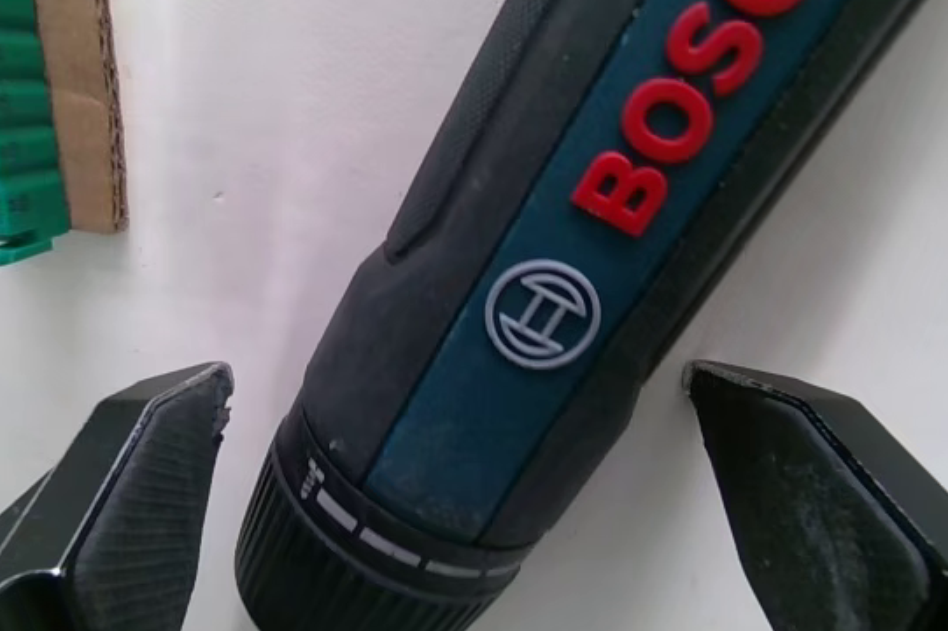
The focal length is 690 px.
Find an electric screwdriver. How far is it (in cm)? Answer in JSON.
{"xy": [586, 260], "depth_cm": 7.3}
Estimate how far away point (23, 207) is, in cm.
11.3
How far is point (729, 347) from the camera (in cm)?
10.1
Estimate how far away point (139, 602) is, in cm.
7.0
